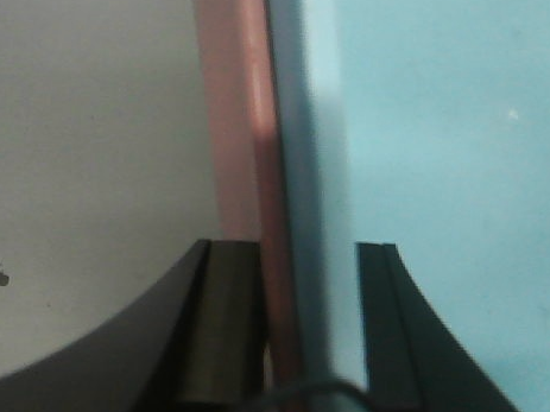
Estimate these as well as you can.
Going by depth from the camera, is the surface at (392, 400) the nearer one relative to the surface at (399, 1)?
yes
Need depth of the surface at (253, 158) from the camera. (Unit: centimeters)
around 10.8 centimeters
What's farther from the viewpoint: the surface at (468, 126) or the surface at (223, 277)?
the surface at (468, 126)
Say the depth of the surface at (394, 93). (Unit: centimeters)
around 19.7 centimeters
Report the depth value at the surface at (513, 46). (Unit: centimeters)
around 19.4 centimeters
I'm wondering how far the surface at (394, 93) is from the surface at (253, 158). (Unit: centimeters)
around 10.4 centimeters
